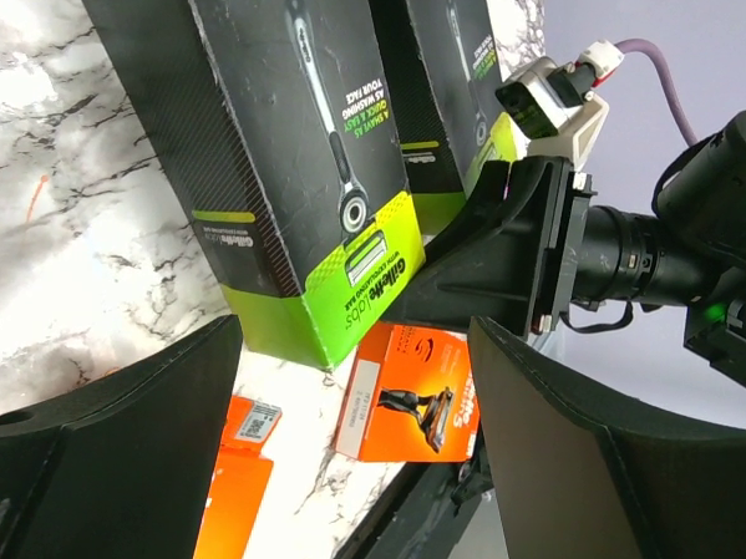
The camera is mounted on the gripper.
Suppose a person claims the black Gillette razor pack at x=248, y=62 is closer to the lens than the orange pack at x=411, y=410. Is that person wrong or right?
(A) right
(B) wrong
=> (A) right
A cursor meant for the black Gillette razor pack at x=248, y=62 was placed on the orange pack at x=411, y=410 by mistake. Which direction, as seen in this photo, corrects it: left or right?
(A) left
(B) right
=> (A) left
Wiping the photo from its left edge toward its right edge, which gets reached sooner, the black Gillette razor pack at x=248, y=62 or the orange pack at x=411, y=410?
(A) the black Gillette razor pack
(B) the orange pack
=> (A) the black Gillette razor pack
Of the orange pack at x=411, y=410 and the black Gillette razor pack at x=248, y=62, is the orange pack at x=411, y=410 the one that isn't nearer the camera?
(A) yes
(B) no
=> (A) yes
